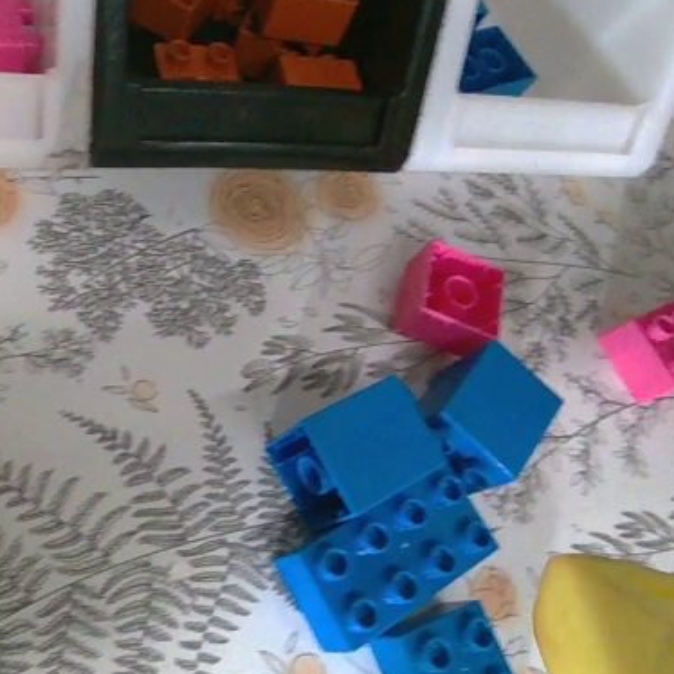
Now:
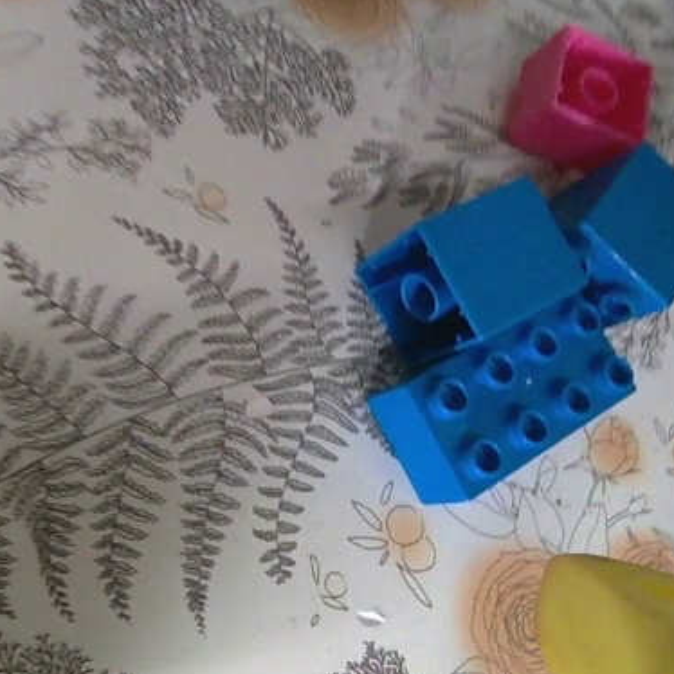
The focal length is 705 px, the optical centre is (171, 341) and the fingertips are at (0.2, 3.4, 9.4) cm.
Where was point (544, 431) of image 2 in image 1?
[415, 589]
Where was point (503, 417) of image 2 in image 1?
[381, 577]
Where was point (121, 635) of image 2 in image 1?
out of view
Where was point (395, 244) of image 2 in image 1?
[290, 432]
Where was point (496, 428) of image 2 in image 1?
[375, 587]
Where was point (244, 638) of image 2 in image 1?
out of view
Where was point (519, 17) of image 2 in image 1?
[405, 224]
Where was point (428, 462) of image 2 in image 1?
[322, 616]
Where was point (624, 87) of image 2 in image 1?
[481, 290]
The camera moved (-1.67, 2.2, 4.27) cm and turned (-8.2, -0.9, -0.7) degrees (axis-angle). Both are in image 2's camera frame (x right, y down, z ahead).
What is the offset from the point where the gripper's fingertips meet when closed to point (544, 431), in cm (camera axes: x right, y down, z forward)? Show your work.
Same point in image 1: (415, 589)
Lens distortion: small
Corrected for the turn = (415, 589) rotated by (8.2, 0.9, 0.7) degrees = (415, 484)
Parallax in x = 415 - 544 = -129 px
Pixels from centre = 415 - 171 = 244 px
Depth = (focal length · move right - pixels from centre · move ahead) / parallax = (705 · (-1.67) - 244 · 4.27) / (-129) = (-1177.35 - 1041.88) / (-129) = -2219.23 / (-129) = 17.2 cm
Right of the camera = (x - centre x) · depth / focal length = (544 - 171) · 17.2 / 705 = 9.1 cm
Down from the camera = (y - centre y) · depth / focal length = (431 - 341) · 17.2 / 705 = 2.2 cm
Offset = (right, down, depth) - fingertips = (9.1, 2.2, 17.2) - (0.2, 3.4, 9.4) = (8.9, -1.2, 7.8) cm
Between the fingers? no
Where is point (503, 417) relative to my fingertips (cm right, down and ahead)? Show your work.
Same point in image 1: (381, 577)
Lens distortion: small
Corrected for the turn = (381, 577) rotated by (8.2, 0.9, 0.7) degrees = (383, 473)
Parallax in x = 383 - 503 = -120 px
Pixels from centre = 383 - 171 = 212 px
Depth = (focal length · move right - pixels from centre · move ahead) / parallax = (705 · (-1.67) - 212 · 4.27) / (-120) = (-1177.35 - 905.24) / (-120) = -2082.59 / (-120) = 17.4 cm
Right of the camera = (x - centre x) · depth / focal length = (503 - 171) · 17.4 / 705 = 8.2 cm
Down from the camera = (y - centre y) · depth / focal length = (417 - 341) · 17.4 / 705 = 1.9 cm
Offset = (right, down, depth) - fingertips = (8.2, 1.9, 17.4) - (0.2, 3.4, 9.4) = (8.0, -1.5, 8.0) cm
Between the fingers? no
